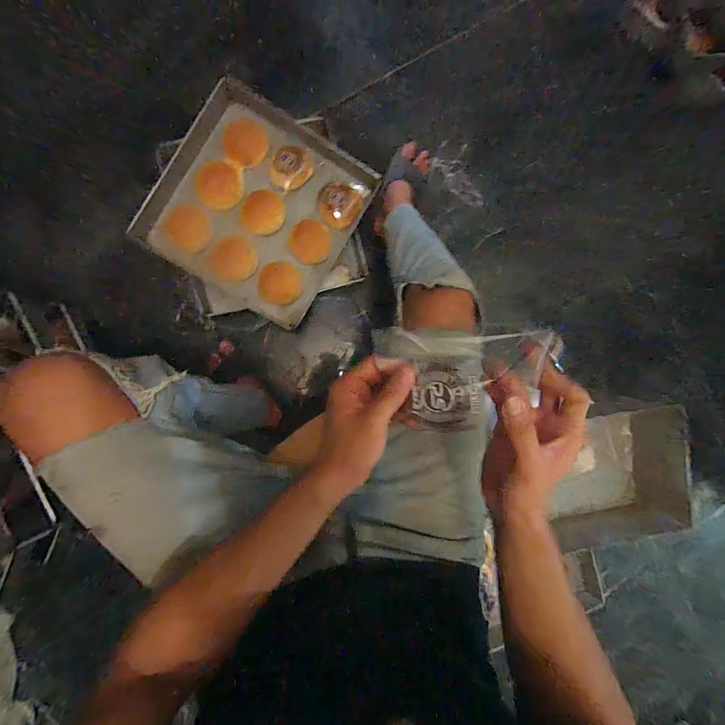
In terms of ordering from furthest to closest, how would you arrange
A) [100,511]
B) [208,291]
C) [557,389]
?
[208,291] > [100,511] > [557,389]

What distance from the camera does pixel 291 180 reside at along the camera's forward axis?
79.7 cm

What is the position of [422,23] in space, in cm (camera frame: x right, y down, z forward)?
(13.6, -76.9, 78.2)

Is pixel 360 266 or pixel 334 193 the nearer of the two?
pixel 334 193

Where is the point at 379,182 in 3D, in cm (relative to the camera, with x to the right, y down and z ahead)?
(4.0, -42.2, 80.6)

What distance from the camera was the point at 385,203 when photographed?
86.1 centimetres

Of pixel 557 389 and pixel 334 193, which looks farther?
pixel 334 193

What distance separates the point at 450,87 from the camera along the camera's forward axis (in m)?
0.840

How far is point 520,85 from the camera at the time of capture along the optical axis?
765 millimetres

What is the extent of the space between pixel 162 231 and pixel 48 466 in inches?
22.39

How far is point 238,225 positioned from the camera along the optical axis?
80.9cm

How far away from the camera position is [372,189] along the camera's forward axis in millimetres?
812

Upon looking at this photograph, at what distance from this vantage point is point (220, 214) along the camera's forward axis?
0.796m

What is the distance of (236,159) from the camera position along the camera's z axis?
2.564 feet

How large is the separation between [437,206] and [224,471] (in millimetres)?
859

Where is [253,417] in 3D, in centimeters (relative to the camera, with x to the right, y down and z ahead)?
(-22.7, 11.4, 71.9)

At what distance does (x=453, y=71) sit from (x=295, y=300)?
0.662m

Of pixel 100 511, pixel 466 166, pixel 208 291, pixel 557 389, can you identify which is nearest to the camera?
pixel 557 389

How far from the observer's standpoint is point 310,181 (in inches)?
32.01

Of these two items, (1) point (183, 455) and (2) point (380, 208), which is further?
(2) point (380, 208)

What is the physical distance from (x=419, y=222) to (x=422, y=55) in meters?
0.460

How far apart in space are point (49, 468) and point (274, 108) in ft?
2.725

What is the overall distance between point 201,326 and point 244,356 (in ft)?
0.400
